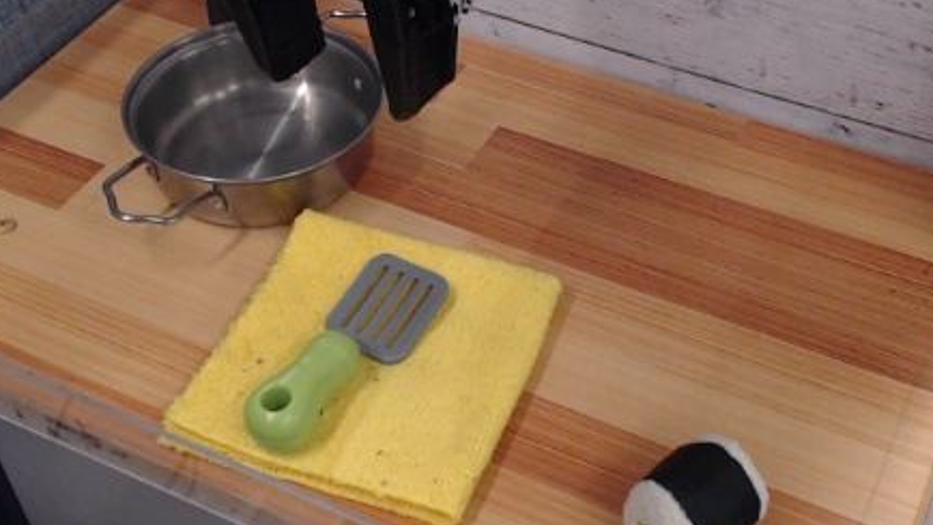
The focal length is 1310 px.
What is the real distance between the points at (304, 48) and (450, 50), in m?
0.06
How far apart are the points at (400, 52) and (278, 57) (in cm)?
6.7
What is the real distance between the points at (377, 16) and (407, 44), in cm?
1.2
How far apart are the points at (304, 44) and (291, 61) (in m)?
0.008
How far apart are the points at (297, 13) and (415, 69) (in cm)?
6.7
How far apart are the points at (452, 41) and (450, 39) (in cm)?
0.1
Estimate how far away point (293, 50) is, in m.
0.44
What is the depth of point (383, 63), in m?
0.40
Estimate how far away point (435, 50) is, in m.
0.41
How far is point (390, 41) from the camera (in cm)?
38.8
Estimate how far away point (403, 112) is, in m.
0.41
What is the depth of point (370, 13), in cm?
38.5
